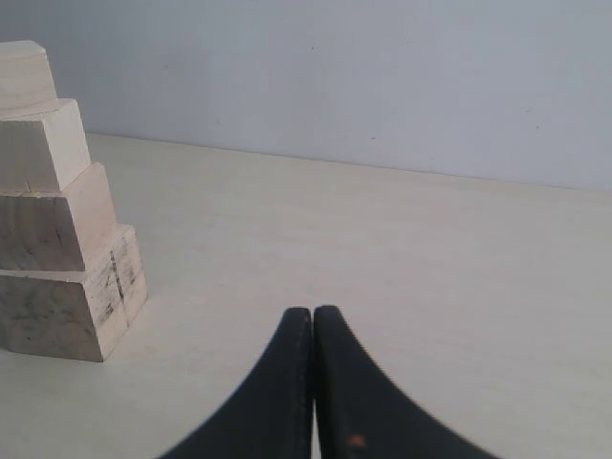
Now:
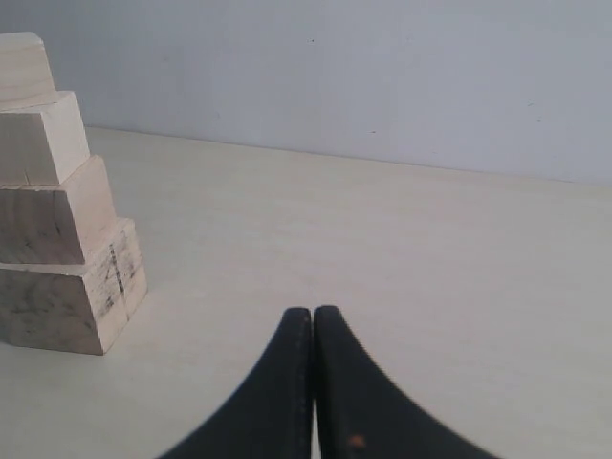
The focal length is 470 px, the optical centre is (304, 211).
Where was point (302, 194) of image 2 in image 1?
[302, 200]
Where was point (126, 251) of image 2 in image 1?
[126, 258]
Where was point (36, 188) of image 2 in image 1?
[38, 195]
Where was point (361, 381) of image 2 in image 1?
on the gripper
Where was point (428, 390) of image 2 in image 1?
[428, 397]
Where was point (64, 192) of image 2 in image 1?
[65, 199]
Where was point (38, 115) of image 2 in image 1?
[40, 122]
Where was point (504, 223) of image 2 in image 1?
[503, 229]
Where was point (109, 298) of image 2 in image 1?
[109, 305]
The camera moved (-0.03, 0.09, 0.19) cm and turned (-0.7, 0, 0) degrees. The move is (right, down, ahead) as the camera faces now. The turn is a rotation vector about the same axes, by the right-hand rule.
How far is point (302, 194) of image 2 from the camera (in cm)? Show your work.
Same point in image 1: (302, 200)
Lens distortion: small
Corrected for the turn = (302, 200) rotated by (0.7, 0, 0) degrees = (302, 194)
Shift in x = 302 - 302 = 0 px, too small to triangulate
Depth ≈ 60.1 cm
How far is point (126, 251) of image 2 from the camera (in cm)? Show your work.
Same point in image 1: (126, 258)
Lens distortion: small
Corrected for the turn = (126, 258) rotated by (0.7, 0, 0) degrees = (126, 252)
Shift in y = 252 - 251 = 1 px, too small to triangulate
Depth ≈ 38.5 cm
